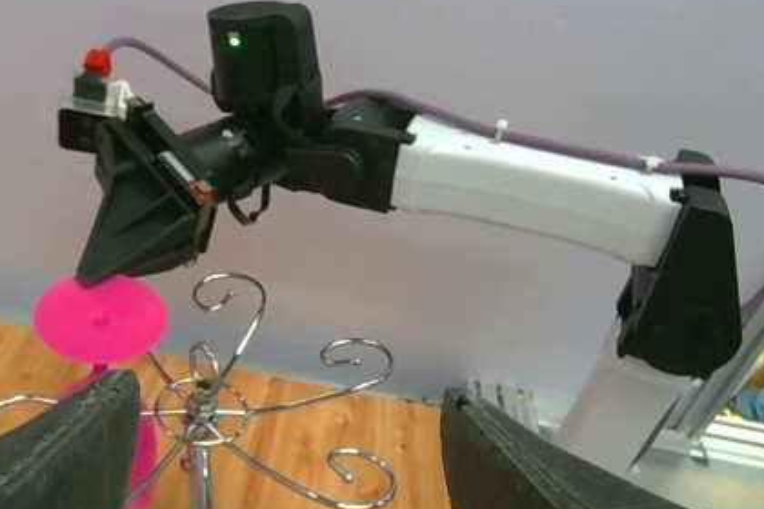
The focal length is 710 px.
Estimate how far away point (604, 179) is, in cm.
44.1
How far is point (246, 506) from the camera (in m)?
0.763
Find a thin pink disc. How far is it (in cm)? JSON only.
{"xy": [113, 322], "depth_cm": 40.4}
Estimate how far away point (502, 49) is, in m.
0.700
